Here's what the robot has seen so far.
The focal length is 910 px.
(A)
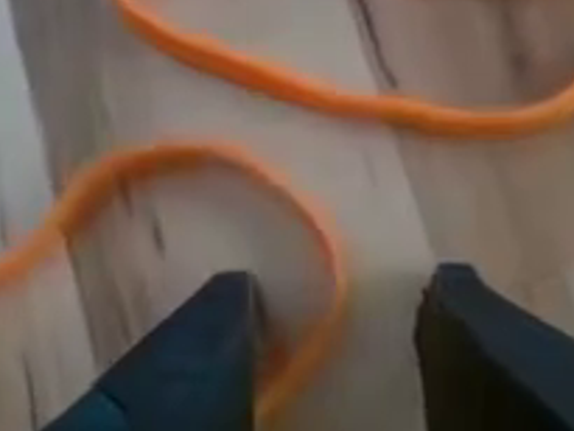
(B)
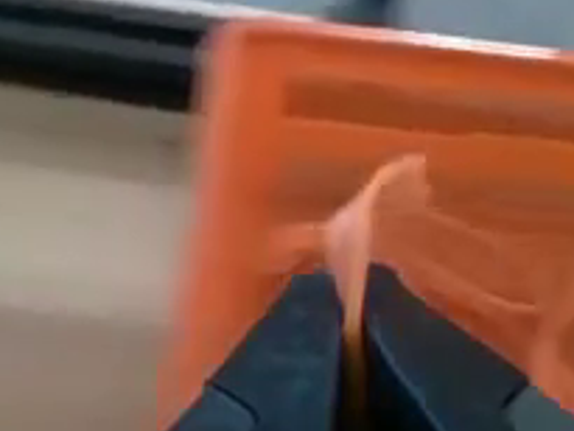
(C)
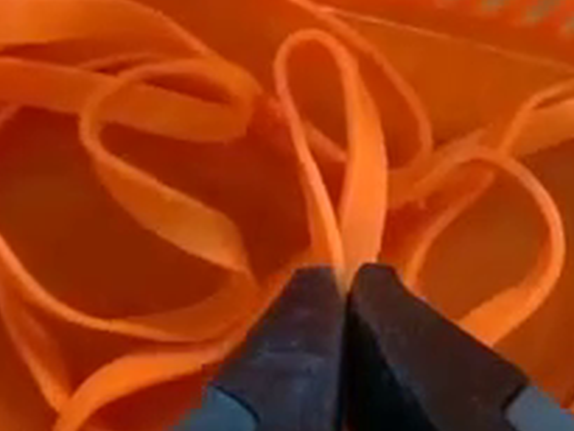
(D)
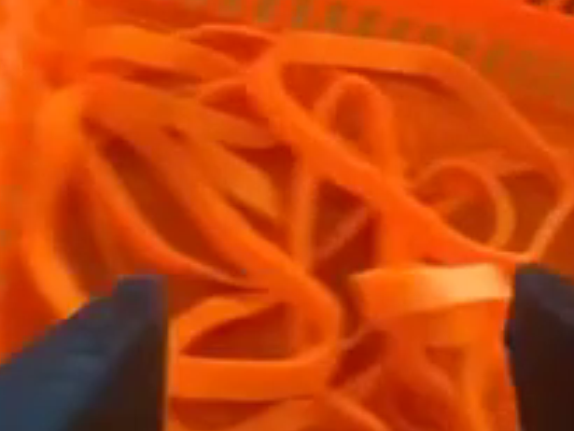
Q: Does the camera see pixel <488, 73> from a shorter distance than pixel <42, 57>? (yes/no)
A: No.
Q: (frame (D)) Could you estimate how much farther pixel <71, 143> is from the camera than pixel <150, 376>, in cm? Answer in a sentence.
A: I'd say 6.4 cm.
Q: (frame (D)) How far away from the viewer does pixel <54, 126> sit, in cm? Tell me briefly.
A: Looks like 15.3 cm.
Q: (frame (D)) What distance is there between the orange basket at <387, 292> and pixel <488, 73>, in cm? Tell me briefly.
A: About 6.2 cm.
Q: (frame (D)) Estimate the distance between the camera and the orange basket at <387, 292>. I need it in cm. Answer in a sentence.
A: Its depth is about 15.7 cm.
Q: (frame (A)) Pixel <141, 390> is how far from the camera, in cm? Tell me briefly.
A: 7.3 cm.
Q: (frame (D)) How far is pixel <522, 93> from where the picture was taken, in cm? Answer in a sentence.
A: It's 19.7 cm away.
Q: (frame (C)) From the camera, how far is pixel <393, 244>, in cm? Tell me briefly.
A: Roughly 13.5 cm from the viewpoint.
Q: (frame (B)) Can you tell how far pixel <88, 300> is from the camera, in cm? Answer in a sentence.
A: It's about 21.9 cm away.
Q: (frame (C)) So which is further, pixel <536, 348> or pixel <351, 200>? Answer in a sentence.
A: Pixel <536, 348> is farther.
